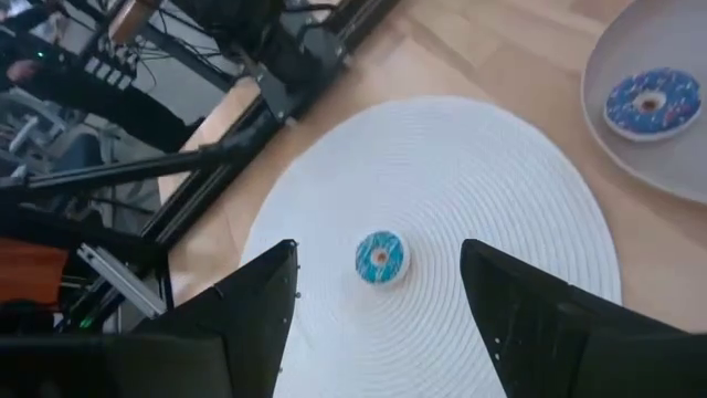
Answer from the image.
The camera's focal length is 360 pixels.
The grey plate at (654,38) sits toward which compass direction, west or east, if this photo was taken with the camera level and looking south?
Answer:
west
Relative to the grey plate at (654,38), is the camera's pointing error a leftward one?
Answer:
yes
